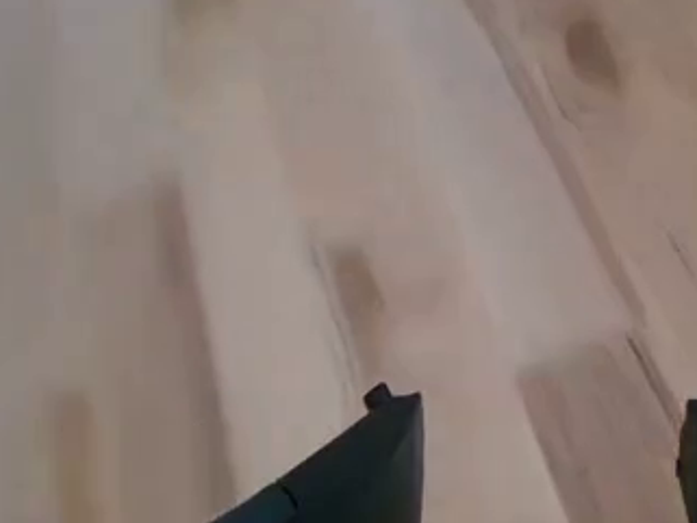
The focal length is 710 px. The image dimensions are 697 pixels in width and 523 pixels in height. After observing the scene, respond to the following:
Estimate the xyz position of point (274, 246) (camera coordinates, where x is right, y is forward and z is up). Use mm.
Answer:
(-24, 253, 5)

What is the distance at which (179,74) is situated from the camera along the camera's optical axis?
0.303m

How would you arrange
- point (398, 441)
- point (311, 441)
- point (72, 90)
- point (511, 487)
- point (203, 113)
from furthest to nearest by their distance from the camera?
1. point (72, 90)
2. point (203, 113)
3. point (311, 441)
4. point (511, 487)
5. point (398, 441)

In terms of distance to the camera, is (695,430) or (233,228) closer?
(695,430)

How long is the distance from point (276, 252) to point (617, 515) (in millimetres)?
140

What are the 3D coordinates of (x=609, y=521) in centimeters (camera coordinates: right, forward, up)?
(6.9, 17.8, -7.0)

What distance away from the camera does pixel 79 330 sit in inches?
10.37

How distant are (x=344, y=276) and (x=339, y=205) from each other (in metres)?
0.028

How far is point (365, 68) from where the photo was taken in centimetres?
27.5

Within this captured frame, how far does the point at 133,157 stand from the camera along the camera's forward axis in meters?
0.291

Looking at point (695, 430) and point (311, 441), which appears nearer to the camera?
point (695, 430)

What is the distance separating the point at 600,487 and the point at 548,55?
0.153 m

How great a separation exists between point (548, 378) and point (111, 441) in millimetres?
139

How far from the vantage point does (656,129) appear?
22.4 centimetres

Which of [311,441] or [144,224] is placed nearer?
[311,441]

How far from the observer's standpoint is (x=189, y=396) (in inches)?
9.39

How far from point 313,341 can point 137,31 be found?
16.8 cm

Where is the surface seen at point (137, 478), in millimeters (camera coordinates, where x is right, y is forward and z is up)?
(-63, 232, -67)

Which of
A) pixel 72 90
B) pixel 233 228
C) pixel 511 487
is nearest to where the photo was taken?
pixel 511 487

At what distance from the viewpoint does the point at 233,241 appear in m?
0.259

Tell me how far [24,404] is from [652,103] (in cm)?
23.3

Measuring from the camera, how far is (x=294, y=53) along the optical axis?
290mm

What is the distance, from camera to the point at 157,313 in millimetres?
257
